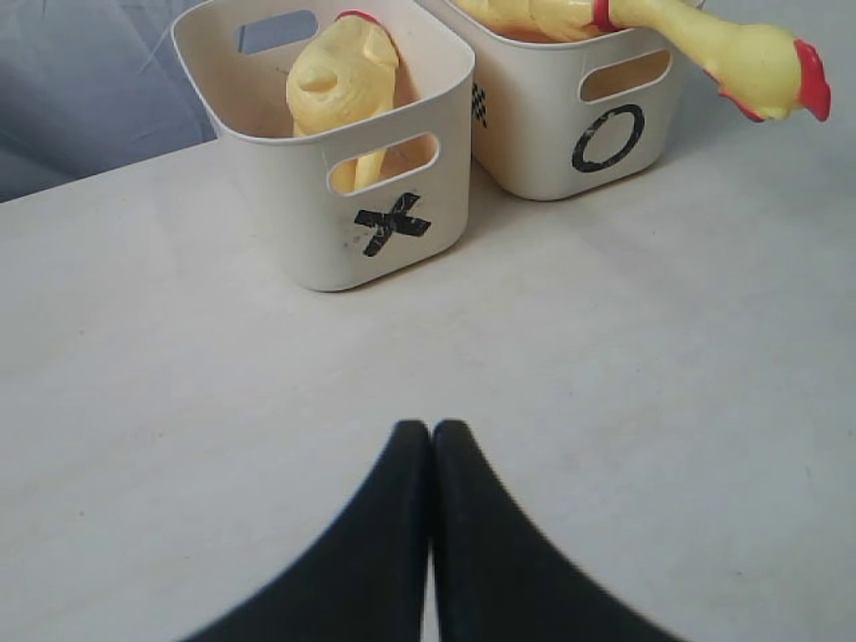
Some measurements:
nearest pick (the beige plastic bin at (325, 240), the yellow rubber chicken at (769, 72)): The yellow rubber chicken.
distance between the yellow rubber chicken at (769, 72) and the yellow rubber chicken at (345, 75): 11.2 inches.
